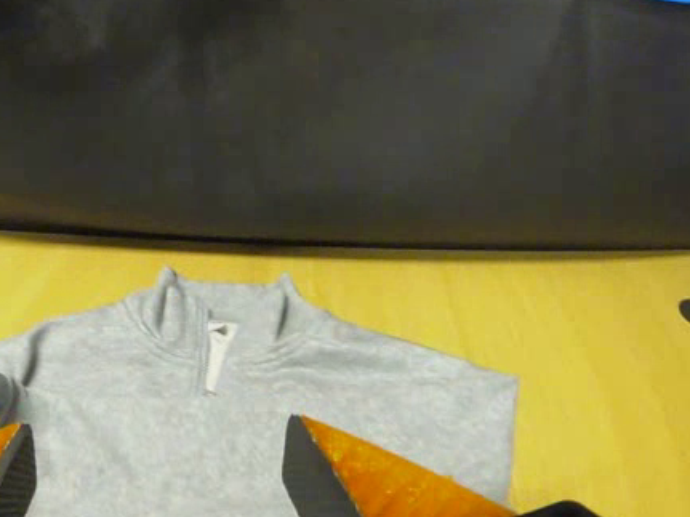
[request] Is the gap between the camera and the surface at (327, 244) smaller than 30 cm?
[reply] No
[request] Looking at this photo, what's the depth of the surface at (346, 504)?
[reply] About 11.0 cm.
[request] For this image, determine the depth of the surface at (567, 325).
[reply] About 49.4 cm.
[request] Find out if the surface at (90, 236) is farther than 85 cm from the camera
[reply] No
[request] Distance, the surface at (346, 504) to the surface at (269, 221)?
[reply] Best guess: 44.3 cm.
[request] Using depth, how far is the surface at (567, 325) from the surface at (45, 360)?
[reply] Approximately 49.4 cm.
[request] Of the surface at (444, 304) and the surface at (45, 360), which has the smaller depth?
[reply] That's the surface at (45, 360).
